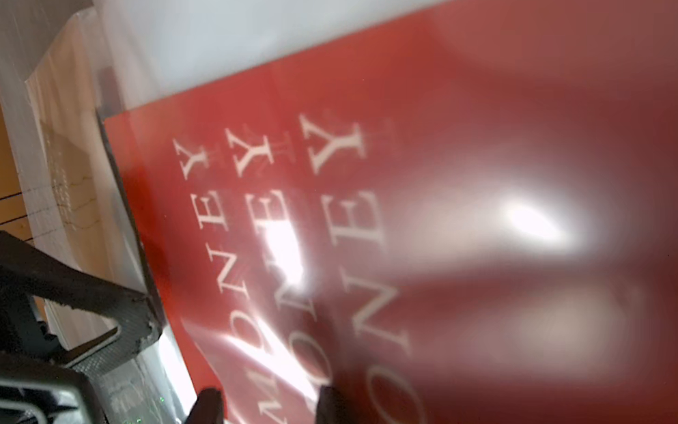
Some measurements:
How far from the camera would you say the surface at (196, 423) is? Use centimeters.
8.4 cm or so.
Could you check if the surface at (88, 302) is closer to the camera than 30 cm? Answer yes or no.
yes
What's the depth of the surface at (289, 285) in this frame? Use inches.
I'd estimate 4.4 in.
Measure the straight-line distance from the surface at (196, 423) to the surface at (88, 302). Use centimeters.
I get 9.3 cm.
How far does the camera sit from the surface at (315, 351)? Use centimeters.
Roughly 11.3 cm from the viewpoint.
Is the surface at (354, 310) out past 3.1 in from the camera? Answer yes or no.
yes
